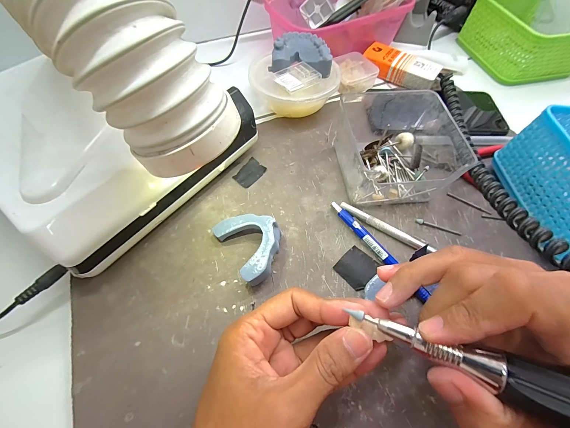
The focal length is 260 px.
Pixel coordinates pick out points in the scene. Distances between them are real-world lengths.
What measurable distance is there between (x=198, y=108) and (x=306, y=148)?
18.1cm

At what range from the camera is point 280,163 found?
285 millimetres

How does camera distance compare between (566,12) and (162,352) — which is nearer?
(162,352)

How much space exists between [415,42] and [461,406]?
47.1cm

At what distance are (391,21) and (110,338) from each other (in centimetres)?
48.1

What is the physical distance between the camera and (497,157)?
0.271 meters

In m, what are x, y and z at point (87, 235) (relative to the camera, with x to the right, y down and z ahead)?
(-0.134, 0.015, 0.180)

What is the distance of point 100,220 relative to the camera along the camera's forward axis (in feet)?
0.605

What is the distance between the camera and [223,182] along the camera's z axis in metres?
0.270

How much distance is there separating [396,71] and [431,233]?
229 millimetres

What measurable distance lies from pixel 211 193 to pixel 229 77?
0.611ft

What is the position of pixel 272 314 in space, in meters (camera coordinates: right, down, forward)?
(-0.008, 0.061, 0.160)

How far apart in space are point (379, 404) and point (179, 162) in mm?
202

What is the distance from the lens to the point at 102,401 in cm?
17.6

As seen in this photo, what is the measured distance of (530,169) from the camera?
0.239 metres

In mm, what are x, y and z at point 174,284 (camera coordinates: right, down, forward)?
(-91, 58, 217)

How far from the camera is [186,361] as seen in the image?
0.190 m

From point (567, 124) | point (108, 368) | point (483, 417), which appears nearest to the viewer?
point (483, 417)

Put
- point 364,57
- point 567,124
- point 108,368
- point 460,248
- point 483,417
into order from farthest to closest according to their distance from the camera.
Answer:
point 364,57 → point 567,124 → point 108,368 → point 460,248 → point 483,417

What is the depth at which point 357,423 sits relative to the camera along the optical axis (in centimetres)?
17.5

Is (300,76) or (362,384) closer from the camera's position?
(362,384)

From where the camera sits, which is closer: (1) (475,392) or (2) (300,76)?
(1) (475,392)

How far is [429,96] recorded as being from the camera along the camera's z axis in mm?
259
